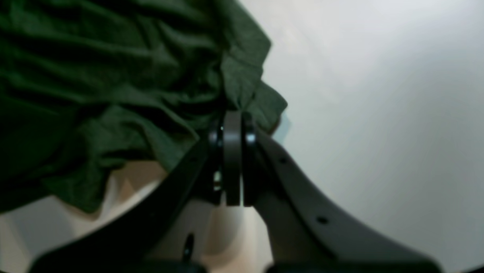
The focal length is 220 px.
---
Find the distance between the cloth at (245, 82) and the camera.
Close to 149 mm.

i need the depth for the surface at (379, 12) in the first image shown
Approximately 149 mm.

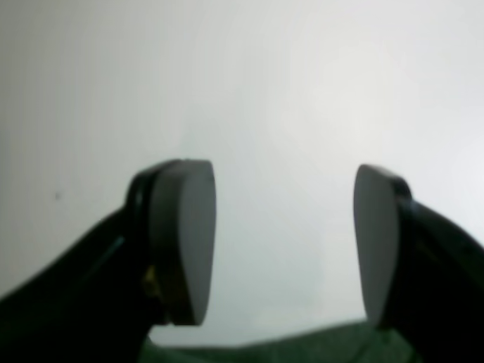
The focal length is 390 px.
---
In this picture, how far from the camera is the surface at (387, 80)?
It's about 317 mm away.

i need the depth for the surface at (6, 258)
Roughly 292 mm from the viewpoint.

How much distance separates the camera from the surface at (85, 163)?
317 mm or so.

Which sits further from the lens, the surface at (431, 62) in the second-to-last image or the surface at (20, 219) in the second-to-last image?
the surface at (20, 219) in the second-to-last image

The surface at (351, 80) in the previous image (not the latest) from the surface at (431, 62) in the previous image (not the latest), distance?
Somewhere around 48 mm.

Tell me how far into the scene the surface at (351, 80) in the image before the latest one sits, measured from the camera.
It's about 153 mm away.

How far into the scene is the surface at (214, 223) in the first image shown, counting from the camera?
Roughly 175 mm.

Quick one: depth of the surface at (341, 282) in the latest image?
Close to 260 mm.

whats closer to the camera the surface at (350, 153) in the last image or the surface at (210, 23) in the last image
It's the surface at (350, 153) in the last image.

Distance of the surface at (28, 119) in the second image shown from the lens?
337 mm from the camera.

